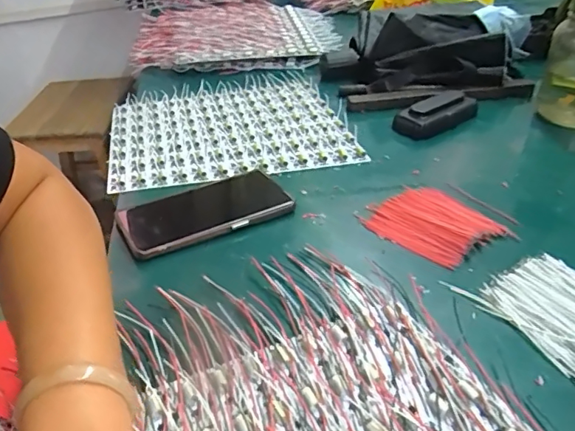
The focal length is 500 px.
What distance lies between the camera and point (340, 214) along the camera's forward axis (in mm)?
496

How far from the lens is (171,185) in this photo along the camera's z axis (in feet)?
1.745

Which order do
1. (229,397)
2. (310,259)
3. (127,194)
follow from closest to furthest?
(229,397)
(310,259)
(127,194)

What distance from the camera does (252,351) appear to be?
352 mm

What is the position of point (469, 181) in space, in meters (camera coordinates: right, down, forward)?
(0.192, -0.037, 0.580)

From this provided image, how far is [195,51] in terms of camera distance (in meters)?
0.809

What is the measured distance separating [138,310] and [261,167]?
0.240 meters

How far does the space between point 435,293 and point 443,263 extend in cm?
4.3

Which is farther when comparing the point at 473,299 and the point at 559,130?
the point at 559,130

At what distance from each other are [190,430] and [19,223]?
0.546ft

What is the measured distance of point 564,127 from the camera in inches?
24.54

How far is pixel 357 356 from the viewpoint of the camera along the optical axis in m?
0.352

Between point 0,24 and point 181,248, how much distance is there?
4.204 ft

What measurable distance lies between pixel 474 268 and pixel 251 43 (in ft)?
1.768

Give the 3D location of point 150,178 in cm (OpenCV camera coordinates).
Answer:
(-15.2, -4.1, 53.6)

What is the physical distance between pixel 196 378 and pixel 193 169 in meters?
0.279

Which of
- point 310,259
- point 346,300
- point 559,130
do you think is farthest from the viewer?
point 559,130

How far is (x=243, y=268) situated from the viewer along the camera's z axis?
0.426 meters

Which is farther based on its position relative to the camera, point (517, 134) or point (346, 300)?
point (517, 134)

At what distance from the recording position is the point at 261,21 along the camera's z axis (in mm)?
927

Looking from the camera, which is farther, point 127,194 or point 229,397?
point 127,194

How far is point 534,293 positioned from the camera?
40.2 centimetres

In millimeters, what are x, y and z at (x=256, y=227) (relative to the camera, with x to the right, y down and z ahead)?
(-31, 11, 475)
